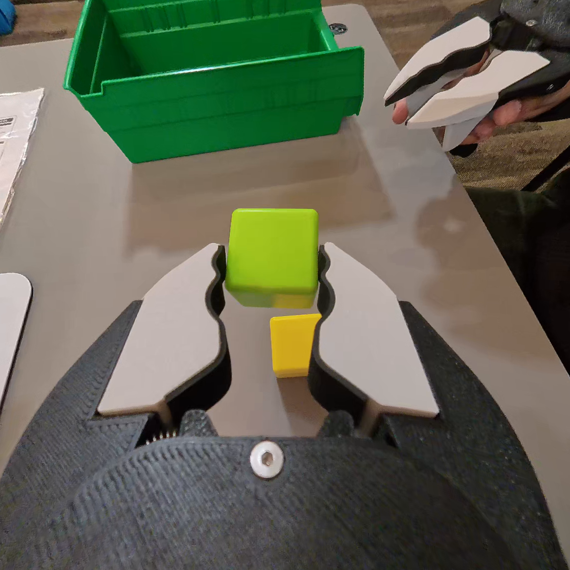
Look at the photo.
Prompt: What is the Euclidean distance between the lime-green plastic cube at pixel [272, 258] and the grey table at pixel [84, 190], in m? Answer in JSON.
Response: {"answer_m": 0.322}

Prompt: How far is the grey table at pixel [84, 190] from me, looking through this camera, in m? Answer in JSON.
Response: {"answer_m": 0.316}

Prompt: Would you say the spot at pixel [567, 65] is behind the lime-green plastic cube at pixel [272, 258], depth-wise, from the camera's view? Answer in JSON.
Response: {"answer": true}

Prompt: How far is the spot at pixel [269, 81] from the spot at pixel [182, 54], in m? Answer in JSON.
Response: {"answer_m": 0.227}

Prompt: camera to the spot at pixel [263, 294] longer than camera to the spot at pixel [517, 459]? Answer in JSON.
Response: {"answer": true}

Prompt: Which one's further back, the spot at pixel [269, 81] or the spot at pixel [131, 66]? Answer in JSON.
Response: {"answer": "spot at pixel [131, 66]"}

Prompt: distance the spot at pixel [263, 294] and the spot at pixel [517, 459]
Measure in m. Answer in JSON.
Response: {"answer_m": 0.091}

